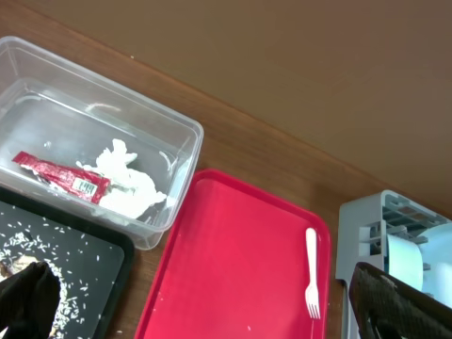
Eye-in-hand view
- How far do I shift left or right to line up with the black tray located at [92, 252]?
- left 16.2 centimetres
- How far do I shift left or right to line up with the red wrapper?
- left 17.8 centimetres
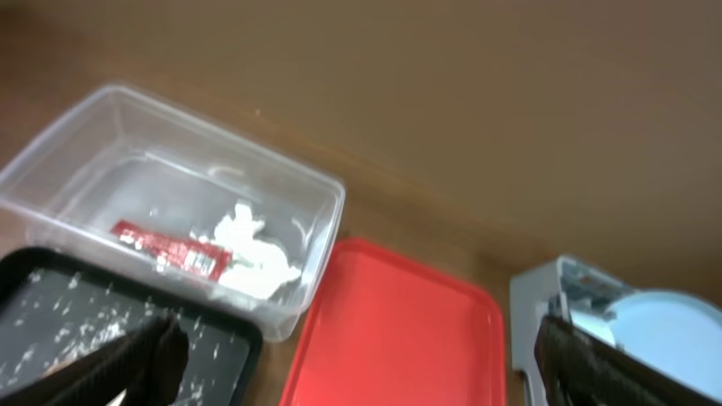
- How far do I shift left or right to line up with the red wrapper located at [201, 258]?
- left 18.8 centimetres
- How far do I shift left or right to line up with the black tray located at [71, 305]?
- left 30.9 centimetres
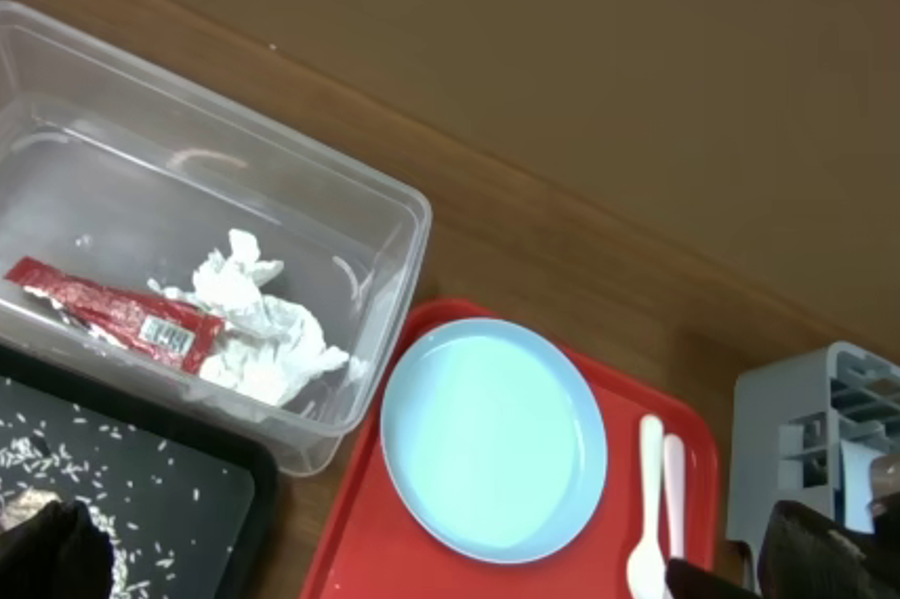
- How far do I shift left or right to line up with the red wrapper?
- left 18.2 centimetres
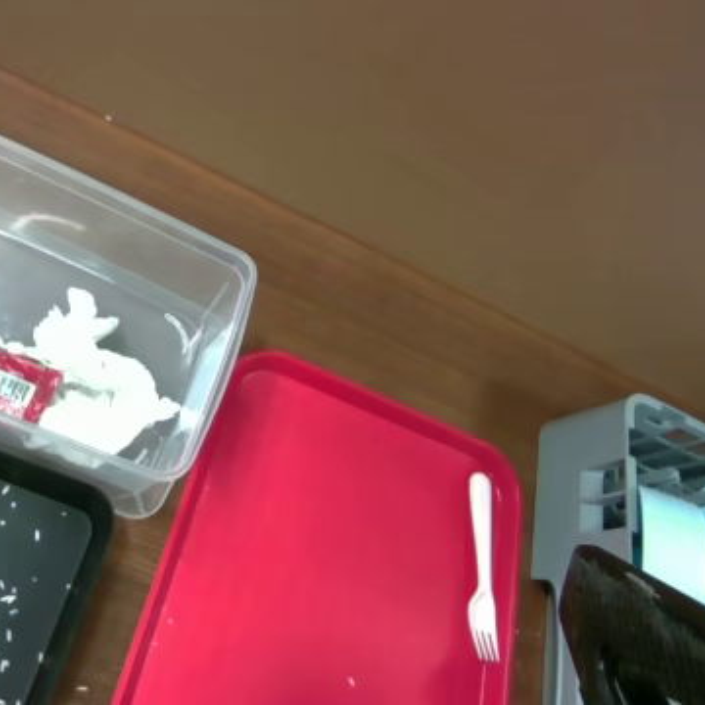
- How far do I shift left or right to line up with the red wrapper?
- left 17.5 centimetres
